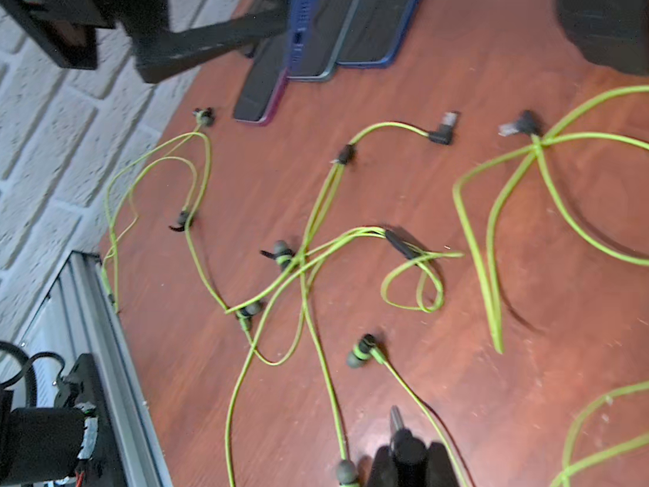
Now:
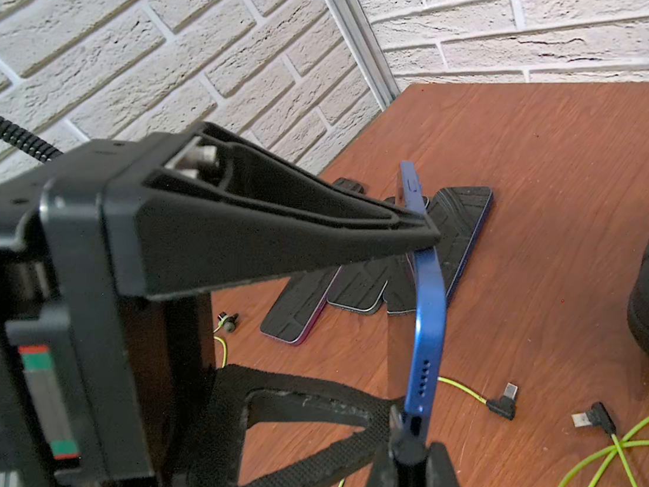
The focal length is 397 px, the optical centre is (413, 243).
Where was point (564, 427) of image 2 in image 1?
[495, 141]
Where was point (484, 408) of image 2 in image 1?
[426, 140]
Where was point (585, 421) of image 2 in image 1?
[511, 130]
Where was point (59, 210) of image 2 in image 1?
moved
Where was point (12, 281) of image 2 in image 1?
moved
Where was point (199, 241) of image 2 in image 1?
moved
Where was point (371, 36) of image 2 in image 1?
out of view
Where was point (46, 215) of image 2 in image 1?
moved
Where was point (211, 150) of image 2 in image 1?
out of view
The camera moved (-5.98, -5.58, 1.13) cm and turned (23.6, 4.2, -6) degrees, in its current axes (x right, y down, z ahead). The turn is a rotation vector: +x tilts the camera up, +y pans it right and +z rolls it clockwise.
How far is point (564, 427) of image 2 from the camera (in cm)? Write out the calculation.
Same point in image 1: (495, 141)
Lens distortion: small, but non-square pixels can throw off triangulation
Depth ~ 24.5 cm
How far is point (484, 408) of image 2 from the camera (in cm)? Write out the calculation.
Same point in image 1: (426, 140)
Lens distortion: small, but non-square pixels can throw off triangulation
Depth ~ 27.3 cm
